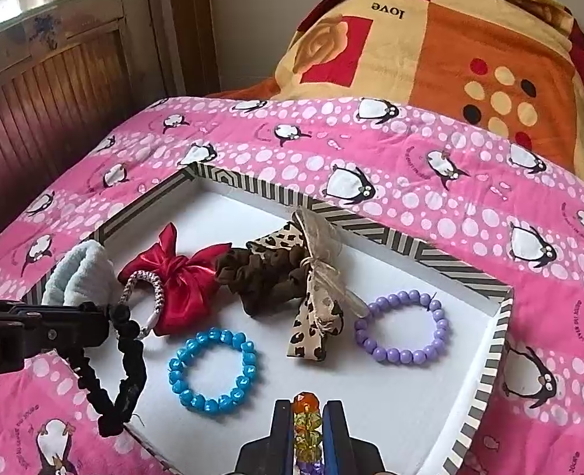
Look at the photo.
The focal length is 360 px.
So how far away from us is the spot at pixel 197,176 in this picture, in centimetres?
38.1 cm
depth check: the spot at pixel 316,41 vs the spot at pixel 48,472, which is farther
The spot at pixel 316,41
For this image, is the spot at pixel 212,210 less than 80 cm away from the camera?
Yes
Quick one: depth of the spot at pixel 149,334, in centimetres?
24.9 cm
